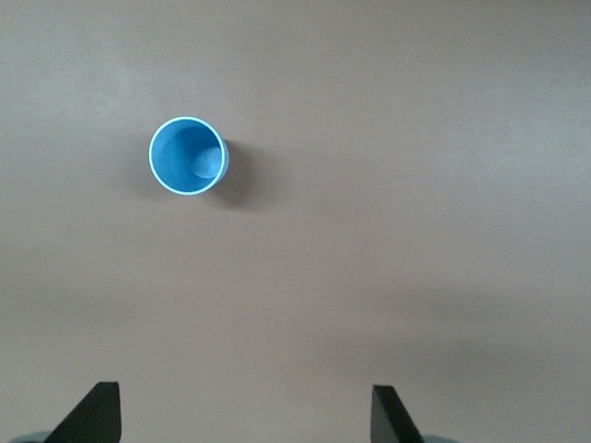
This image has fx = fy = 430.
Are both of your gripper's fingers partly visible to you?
Yes, both dark fingers show at the bottom edge of the view.
What distance is there between the cup at (189, 156) and the spot at pixel (198, 28) (centimeters)? Just the number.
15.4
For this image, is the spot at pixel (446, 169) less than 80 cm away from the camera?
yes
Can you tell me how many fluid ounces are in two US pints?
There are 32 US fluid ounces in two US pints.
Give me the depth of the spot at pixel (465, 25). Answer in centimeters. Just the number.
52.3
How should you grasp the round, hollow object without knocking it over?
Gently, by its sides or rim
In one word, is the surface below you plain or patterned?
Plain
Tell me if the cup at (189, 156) is nearer to the camera than 98 cm.
yes
